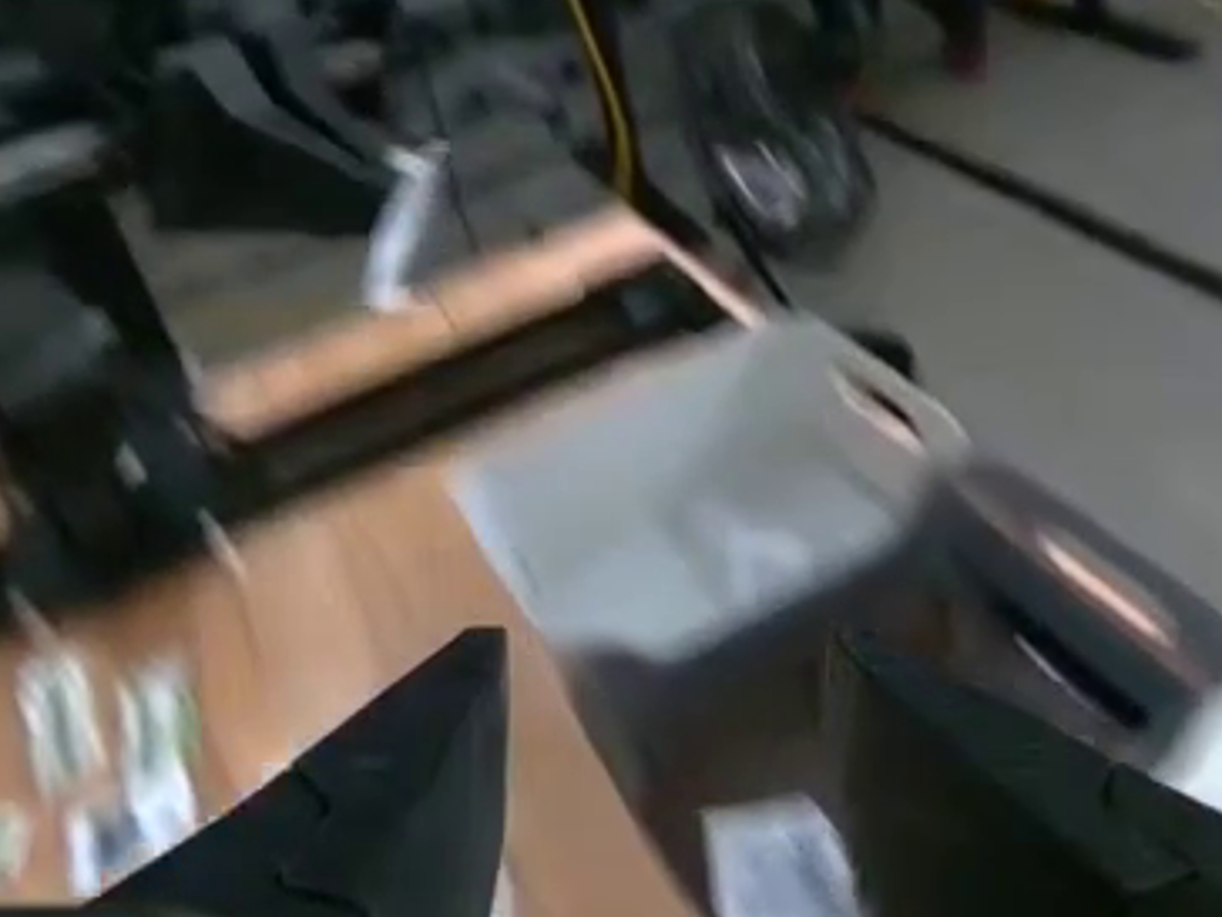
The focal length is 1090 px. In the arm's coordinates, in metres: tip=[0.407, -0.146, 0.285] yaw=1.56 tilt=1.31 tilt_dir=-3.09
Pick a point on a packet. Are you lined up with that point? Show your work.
Packet: at (770, 864)
Where the gripper would land, going straight down: below the image
Gap right in the image: about -0.006 m
Gap up in the image: about 0.161 m
Image right, in the arm's axes = (cos(yaw), sin(yaw)) = (cos(1.56), sin(1.56)) = (0.011, 1.000)
Image up, in the arm's axes = (-sin(yaw), cos(yaw)) = (-1.000, 0.011)
Move = gap right * image right + gap up * image up = -0.006 * (0.011, 1.000) + 0.161 * (-1.000, 0.011) = (-0.161, -0.004) m
Goal = tip + move = (0.407, -0.146) + (-0.161, -0.004) = (0.246, -0.150) m
Length of the move = sqrt((-0.161)^2 + (-0.004)^2) = 0.161 m
Lined up (within 0.02 m)? 0.161 >= 0.02, so no
